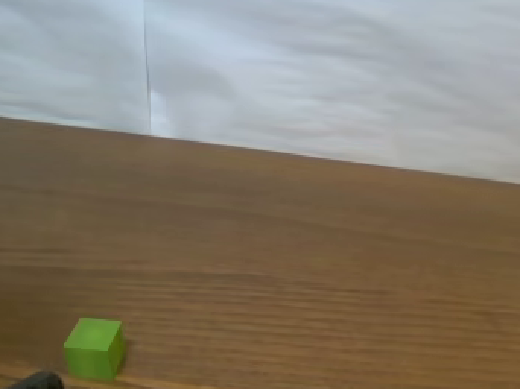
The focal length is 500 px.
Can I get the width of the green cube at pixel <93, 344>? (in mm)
34 millimeters, roughly.
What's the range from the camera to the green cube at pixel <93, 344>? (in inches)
It's 11.9 inches away.
